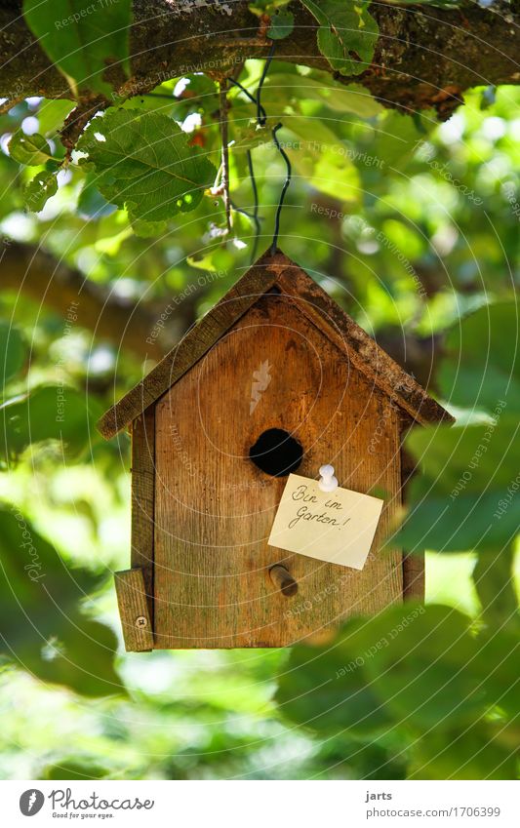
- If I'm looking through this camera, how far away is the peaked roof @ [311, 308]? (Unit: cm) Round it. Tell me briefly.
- The range from the camera to the peaked roof @ [311, 308] is 77 centimeters.
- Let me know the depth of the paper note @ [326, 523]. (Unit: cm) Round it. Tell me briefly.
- From where the picture was taken, the paper note @ [326, 523] is about 80 centimeters away.
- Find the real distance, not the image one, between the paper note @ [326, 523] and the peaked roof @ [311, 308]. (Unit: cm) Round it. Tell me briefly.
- A string stretched from the paper note @ [326, 523] to the peaked roof @ [311, 308] would measure 13 centimeters.
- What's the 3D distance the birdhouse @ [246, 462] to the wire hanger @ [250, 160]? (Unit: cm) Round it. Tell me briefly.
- The birdhouse @ [246, 462] and the wire hanger @ [250, 160] are 20 centimeters apart.
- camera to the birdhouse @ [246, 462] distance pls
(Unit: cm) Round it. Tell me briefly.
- The estimated depth of the birdhouse @ [246, 462] from the camera is 80 centimeters.
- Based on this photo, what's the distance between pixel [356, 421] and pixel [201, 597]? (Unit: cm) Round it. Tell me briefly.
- In the real scene, pixel [356, 421] and pixel [201, 597] are separated by 14 centimeters, point to point.
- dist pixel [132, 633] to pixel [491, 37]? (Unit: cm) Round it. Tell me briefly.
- The 3D distance between pixel [132, 633] and pixel [491, 37] comes to 43 centimeters.
